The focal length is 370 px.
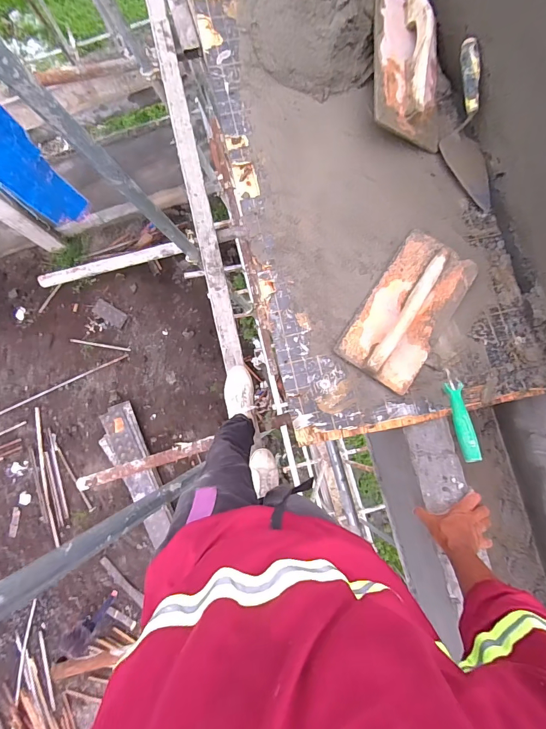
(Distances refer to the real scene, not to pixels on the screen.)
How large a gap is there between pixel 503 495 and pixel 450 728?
95.6 cm

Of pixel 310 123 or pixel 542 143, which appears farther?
pixel 310 123

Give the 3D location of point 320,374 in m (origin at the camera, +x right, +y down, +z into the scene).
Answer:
(0.092, 0.019, 0.707)

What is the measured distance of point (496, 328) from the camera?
2.315 feet

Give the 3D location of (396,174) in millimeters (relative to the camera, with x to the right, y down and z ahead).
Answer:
(250, -384, 744)

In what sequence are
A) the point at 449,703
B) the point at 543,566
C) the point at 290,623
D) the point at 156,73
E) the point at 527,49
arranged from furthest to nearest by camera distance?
the point at 156,73 → the point at 543,566 → the point at 527,49 → the point at 290,623 → the point at 449,703

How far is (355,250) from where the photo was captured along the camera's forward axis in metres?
0.728

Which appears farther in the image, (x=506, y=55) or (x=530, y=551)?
(x=530, y=551)

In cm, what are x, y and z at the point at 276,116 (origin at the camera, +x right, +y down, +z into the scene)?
(0.6, -49.8, 74.2)

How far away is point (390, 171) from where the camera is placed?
2.442 ft

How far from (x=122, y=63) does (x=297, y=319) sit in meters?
1.603

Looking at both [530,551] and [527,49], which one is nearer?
[527,49]

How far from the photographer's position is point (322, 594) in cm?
32.6

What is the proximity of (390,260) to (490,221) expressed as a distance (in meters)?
0.218

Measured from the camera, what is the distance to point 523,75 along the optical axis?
61.8 cm

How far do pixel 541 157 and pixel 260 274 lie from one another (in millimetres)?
517

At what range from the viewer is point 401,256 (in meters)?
0.711

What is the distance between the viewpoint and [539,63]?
0.582 m

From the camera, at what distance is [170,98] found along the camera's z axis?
1.489 metres

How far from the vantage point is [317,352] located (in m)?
0.709

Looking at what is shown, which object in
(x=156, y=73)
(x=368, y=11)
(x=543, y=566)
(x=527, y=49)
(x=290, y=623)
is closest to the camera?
(x=290, y=623)

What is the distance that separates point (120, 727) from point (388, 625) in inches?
7.38

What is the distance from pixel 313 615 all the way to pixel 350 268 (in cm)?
58.8
